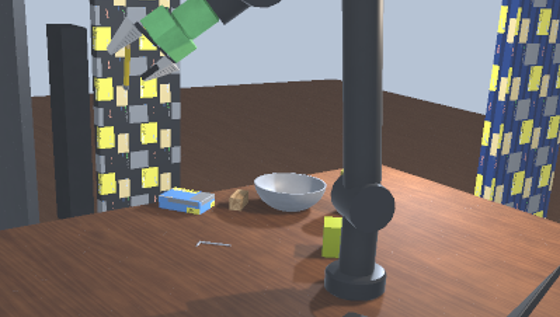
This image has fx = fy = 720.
Operator: For this image, is the camera closer to the surface at 104,268 or not, when compared with the surface at 181,198?
a) No
b) Yes
Robot: b
Operator: For this image, is the camera closer to the bowl near 289,185 or not, when compared with the surface at 146,234?
a) Yes
b) No
Robot: b
Operator: For this image, is the camera closer to the box near 187,201 or not, when compared with the surface at 183,11?
a) No
b) Yes
Robot: a
Operator: depth from camera for the surface at 352,222
a) 3.6 ft
b) 2.4 ft
Robot: a
Operator: What distance is there between the bowl near 289,185 and the box near 187,201?
a) 0.4 ft
b) 0.8 ft
Robot: b
Operator: Looking at this photo, what's the depth of the surface at 368,28?
a) 3.4 ft
b) 2.0 ft
Robot: a
